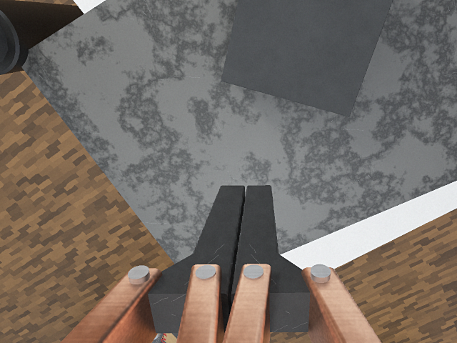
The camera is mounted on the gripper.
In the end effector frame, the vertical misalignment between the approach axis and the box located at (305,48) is 27mm up.
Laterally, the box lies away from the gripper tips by 46mm right.
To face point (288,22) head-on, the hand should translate 28mm right and 54mm up.
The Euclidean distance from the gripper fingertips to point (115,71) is 402mm.
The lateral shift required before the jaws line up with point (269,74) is 6mm right.
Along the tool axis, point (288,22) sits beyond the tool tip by 298mm.
